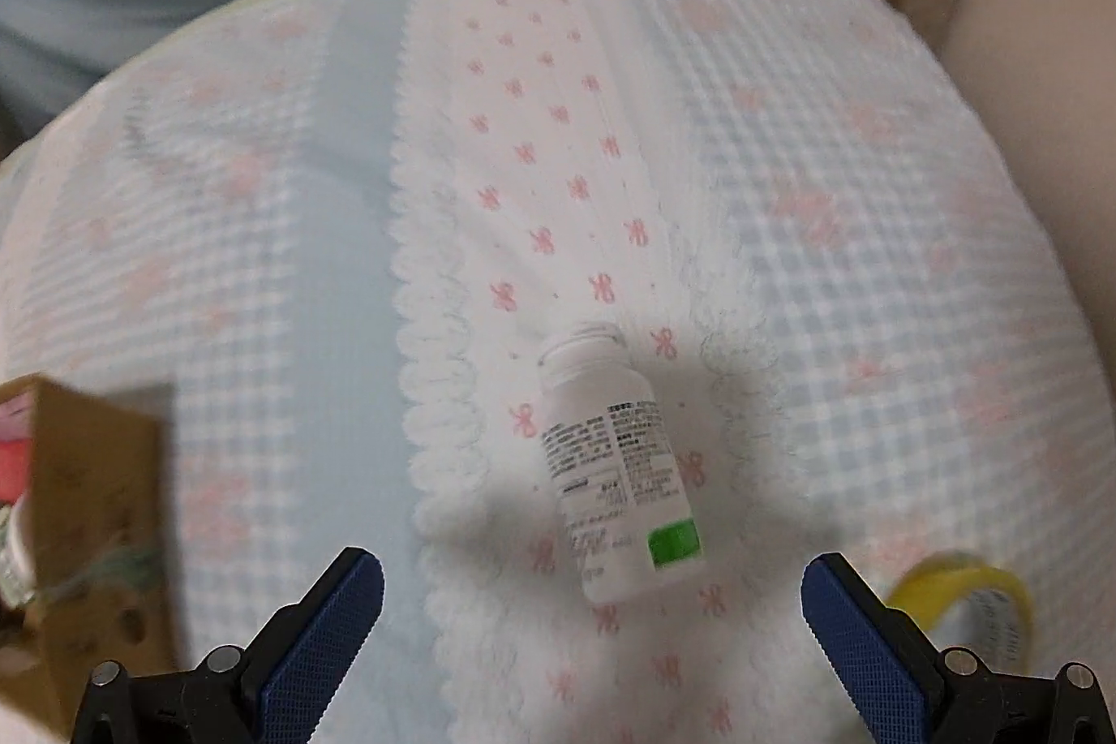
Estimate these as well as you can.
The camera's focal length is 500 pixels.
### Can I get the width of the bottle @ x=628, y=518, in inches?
~1.7 in

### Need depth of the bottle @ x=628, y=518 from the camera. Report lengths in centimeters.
~15.3 cm

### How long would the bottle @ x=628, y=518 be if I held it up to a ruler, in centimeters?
~9.3 cm

